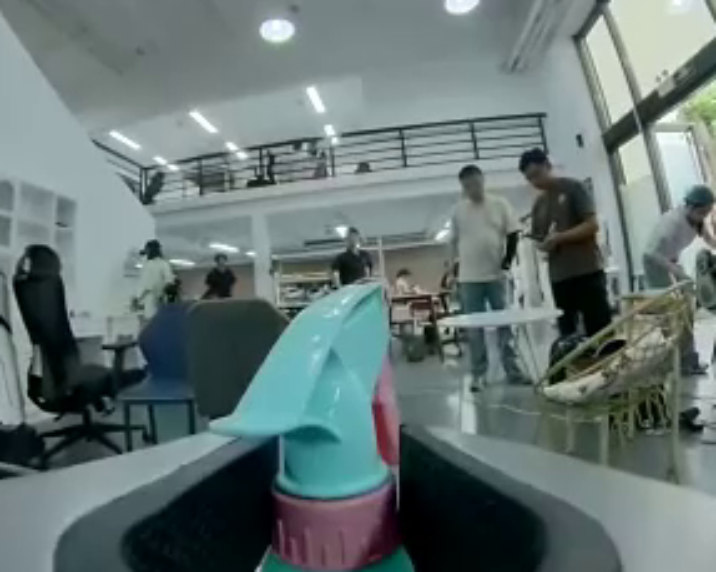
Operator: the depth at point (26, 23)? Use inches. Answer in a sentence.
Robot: The estimated depth of point (26, 23) from the camera is 150.7 inches.
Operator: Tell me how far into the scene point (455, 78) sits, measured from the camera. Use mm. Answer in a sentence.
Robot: Seen from the camera, point (455, 78) lies at a depth of 5896 millimetres.
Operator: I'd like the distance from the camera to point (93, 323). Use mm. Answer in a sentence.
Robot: The distance from the camera to point (93, 323) is 2910 millimetres.
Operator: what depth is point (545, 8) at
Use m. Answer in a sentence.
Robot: Point (545, 8) has a depth from the camera of 4.095 metres.
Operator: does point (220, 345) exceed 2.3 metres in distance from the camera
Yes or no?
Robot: no
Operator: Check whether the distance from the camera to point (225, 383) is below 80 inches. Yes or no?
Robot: yes
